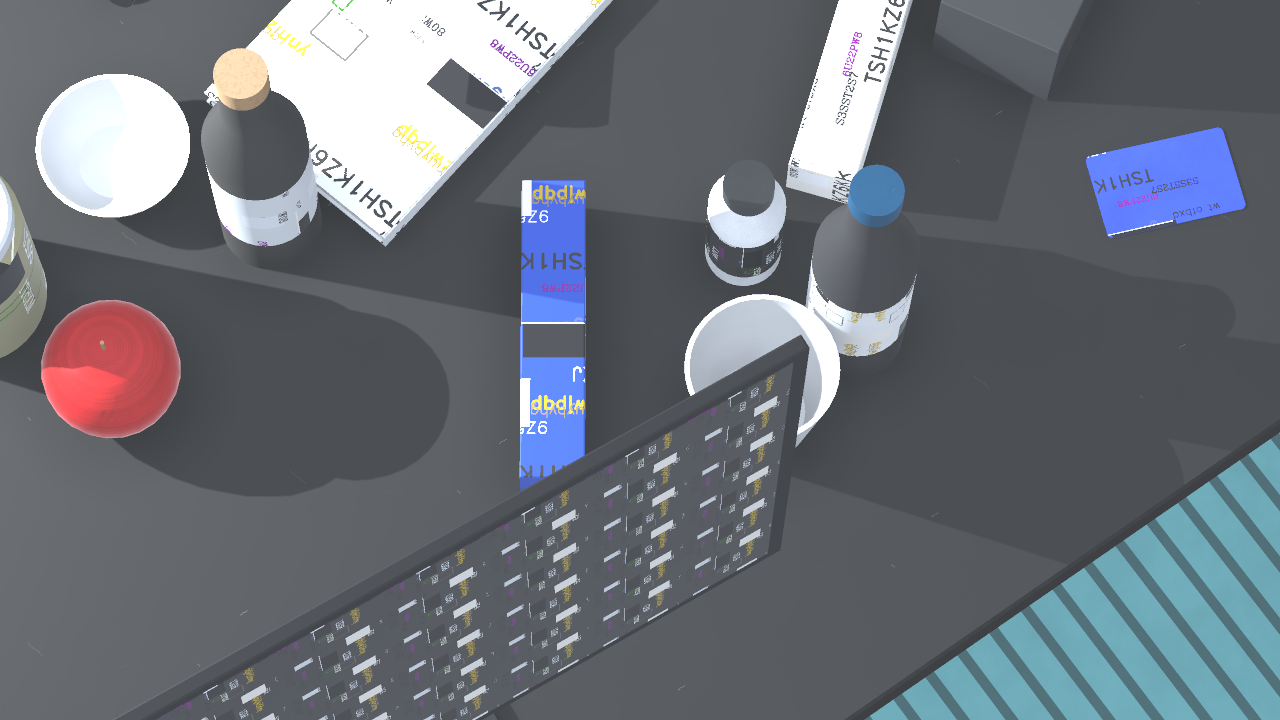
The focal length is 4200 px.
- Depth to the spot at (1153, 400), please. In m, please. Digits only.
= 2.48
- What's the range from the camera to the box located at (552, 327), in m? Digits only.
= 2.44
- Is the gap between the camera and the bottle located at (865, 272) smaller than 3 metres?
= yep
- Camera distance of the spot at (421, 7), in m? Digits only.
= 2.54
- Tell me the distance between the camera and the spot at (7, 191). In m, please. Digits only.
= 2.37
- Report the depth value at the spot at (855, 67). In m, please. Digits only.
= 2.51
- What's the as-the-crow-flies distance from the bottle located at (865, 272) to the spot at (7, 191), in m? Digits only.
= 0.49
